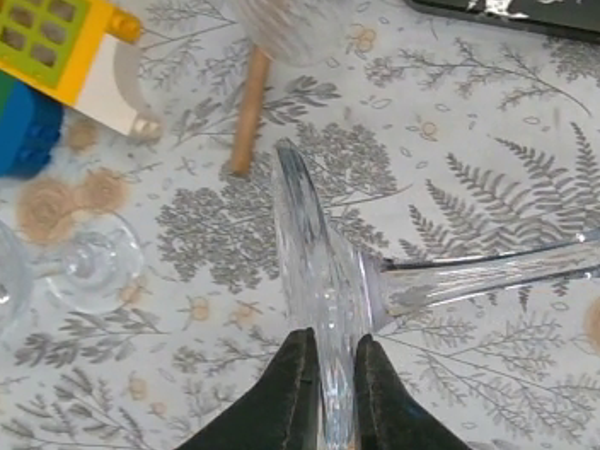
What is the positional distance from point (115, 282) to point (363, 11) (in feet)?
0.75

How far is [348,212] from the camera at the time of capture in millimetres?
405

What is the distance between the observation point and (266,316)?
418mm

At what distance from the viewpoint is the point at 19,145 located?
1.360 feet

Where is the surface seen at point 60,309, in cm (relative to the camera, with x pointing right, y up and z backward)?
(-15.7, -5.6, -44.8)

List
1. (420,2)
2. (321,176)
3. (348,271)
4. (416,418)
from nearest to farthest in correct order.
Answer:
(416,418) < (348,271) < (420,2) < (321,176)

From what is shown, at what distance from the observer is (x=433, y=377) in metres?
0.40

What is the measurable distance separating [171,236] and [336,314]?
0.29 meters

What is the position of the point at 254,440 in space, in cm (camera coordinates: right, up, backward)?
(-0.6, -2.8, -8.5)

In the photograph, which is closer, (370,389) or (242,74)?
(370,389)

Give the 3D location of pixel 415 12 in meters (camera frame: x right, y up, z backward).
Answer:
(0.068, 0.123, -0.394)

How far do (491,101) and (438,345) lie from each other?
0.15 meters

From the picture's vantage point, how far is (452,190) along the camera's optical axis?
0.39 m

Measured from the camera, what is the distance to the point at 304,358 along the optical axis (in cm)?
12.4

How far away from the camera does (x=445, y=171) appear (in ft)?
1.29

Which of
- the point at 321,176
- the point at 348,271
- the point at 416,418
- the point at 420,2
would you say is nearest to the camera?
the point at 416,418

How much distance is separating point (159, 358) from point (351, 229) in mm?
151

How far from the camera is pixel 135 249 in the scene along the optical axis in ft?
1.42

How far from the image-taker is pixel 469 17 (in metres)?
0.38

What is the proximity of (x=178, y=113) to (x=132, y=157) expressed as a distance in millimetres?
41

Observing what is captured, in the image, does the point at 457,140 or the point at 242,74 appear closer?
the point at 457,140

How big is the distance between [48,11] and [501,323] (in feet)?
1.06
